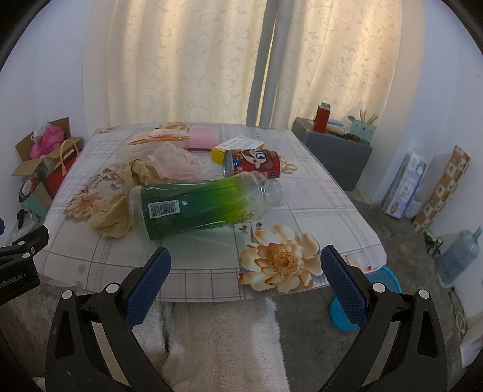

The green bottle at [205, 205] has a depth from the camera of 201 mm.
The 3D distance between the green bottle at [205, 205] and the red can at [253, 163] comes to 122 mm.
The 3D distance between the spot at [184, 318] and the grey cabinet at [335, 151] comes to 1130 mm.
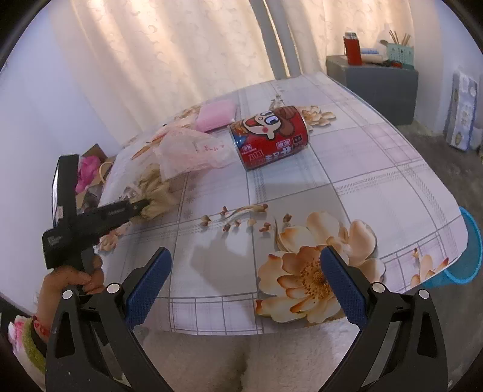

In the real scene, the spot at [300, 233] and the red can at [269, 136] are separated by 108 mm, point to point.
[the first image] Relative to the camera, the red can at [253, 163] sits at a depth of 289 mm.
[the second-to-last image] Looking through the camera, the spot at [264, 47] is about 788 mm away.
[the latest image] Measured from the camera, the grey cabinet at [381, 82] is 604 mm away.
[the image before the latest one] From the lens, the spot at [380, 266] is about 217 mm away.
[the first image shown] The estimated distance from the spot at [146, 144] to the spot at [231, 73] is 876 mm.
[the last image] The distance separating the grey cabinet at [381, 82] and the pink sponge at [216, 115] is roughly 888 mm.
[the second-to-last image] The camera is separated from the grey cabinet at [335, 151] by 1011 mm.
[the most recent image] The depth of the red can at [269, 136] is 194 mm.
